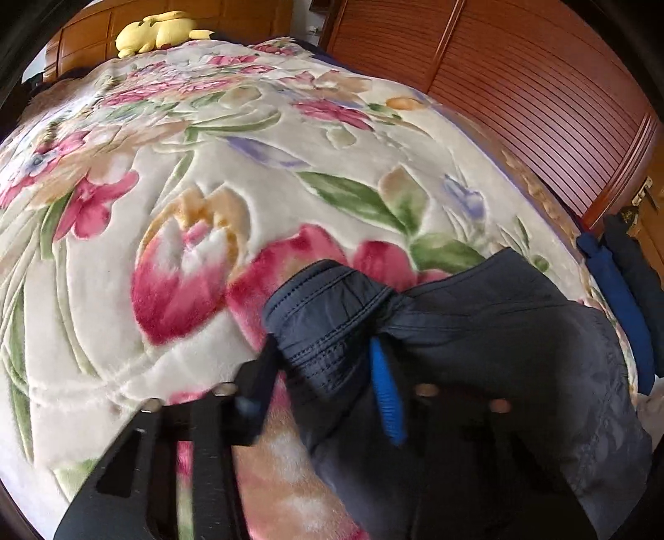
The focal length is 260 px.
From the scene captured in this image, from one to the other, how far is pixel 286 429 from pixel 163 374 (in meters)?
0.069

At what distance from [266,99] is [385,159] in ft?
0.708

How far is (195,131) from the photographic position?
234 mm

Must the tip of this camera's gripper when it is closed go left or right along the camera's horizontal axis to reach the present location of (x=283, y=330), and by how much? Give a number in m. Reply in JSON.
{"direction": "left", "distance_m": 0.020}

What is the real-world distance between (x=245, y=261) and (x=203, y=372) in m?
0.074

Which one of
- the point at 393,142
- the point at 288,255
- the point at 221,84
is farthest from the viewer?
the point at 221,84

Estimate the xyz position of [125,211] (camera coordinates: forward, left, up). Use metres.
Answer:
(0.153, 0.159, 0.054)

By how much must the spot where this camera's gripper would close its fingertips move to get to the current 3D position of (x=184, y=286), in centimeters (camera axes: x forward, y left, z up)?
(0.5, 8.3, 3.0)

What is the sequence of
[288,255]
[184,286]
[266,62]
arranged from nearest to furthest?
[184,286]
[288,255]
[266,62]

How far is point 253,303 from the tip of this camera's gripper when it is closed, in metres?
0.046

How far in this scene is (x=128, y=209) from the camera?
0.154 m

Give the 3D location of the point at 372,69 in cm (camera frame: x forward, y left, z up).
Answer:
(77.8, -19.9, 86.0)

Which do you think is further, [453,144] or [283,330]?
[453,144]

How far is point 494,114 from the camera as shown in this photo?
0.502 meters

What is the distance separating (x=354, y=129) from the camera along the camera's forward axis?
1.072 ft

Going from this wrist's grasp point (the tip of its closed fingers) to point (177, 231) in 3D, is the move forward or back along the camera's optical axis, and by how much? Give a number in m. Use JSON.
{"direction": "forward", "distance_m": 0.024}

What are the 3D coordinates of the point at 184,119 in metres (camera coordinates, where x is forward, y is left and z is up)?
(0.254, 0.186, 0.211)

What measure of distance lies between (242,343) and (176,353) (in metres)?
0.037

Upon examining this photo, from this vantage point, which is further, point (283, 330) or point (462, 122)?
point (462, 122)

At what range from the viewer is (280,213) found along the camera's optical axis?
188mm

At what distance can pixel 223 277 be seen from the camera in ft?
0.478

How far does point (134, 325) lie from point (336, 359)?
0.113 m

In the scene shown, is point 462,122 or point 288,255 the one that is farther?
point 462,122

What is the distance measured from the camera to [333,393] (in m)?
0.111

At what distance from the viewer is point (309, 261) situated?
16.9 cm

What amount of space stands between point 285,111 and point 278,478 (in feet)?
1.312

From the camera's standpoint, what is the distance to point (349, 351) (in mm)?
115
